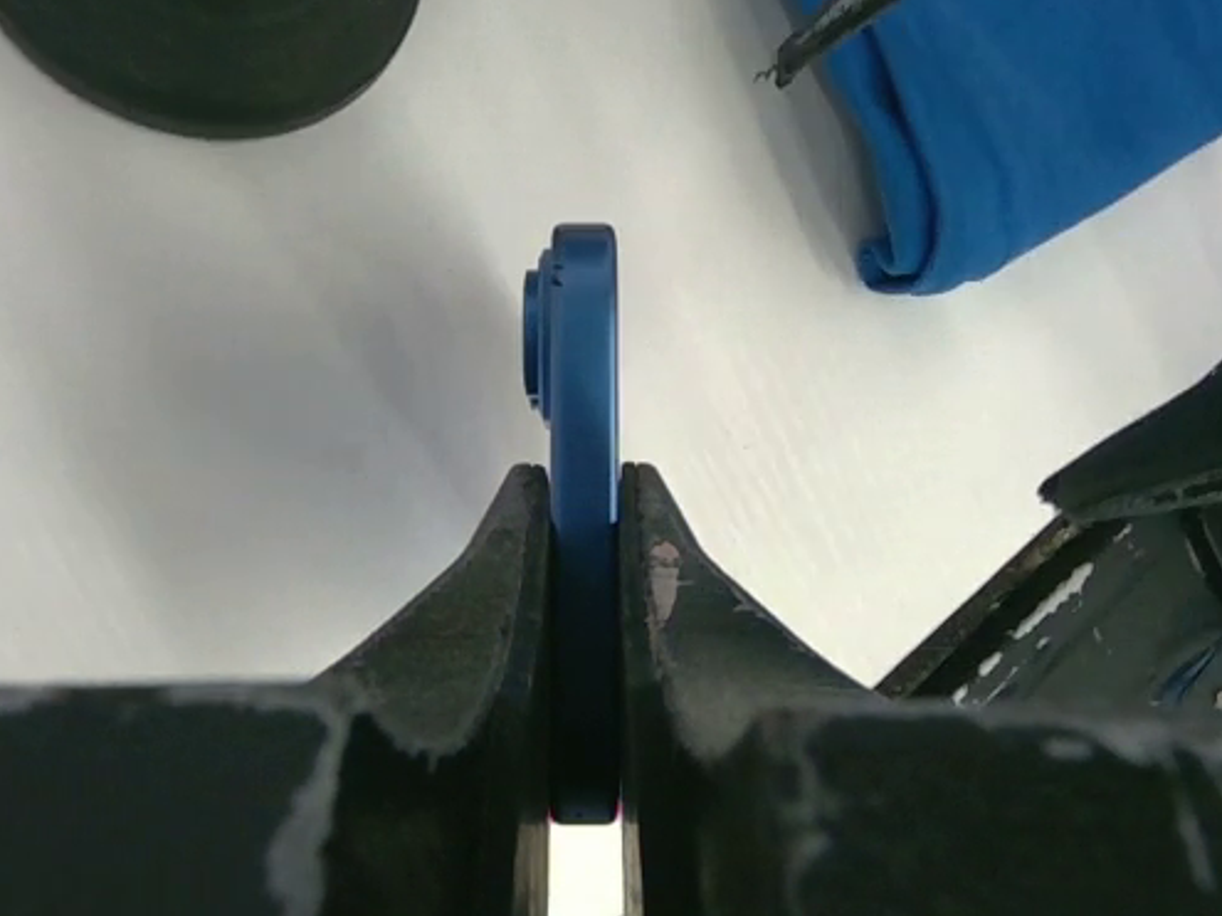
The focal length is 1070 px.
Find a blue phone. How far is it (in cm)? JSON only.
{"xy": [586, 351], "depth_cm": 12.0}
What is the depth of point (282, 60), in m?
0.261
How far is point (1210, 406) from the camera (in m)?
0.181
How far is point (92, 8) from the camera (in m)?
0.244
